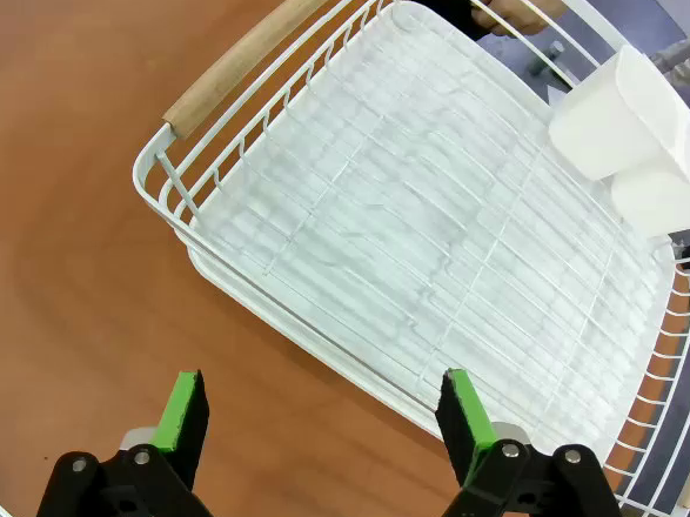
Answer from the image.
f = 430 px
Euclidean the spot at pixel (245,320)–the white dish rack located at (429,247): 14.4 cm.
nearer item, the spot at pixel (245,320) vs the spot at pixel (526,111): The spot at pixel (245,320).
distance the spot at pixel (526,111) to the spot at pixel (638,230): 16.3 cm.
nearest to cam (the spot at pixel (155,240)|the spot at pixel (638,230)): The spot at pixel (155,240).
